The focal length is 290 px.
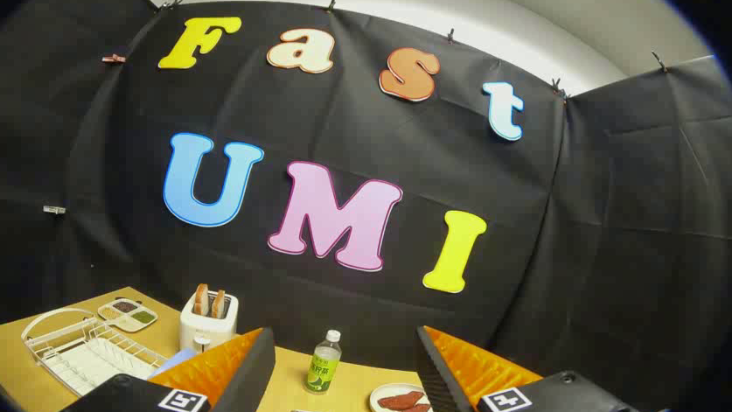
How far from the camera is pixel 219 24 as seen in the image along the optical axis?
81.1cm

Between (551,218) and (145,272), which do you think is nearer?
(145,272)

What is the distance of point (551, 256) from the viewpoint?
0.906m

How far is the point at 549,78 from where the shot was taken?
1022mm

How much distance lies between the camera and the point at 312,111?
33.25 inches

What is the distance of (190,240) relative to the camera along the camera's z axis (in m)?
0.769

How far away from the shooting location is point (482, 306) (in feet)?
2.944

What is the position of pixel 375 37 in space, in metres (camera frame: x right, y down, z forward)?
(0.045, -0.718, 0.888)

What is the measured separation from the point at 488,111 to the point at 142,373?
4.391ft

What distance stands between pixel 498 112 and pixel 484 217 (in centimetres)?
45.9

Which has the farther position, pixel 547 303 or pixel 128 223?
pixel 547 303

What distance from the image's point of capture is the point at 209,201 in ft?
2.575

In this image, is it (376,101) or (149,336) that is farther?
(376,101)

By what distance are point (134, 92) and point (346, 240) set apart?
1057 mm

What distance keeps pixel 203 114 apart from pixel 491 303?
4.073ft

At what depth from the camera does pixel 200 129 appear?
0.791 metres

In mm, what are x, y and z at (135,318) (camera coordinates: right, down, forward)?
(-617, 342, 522)
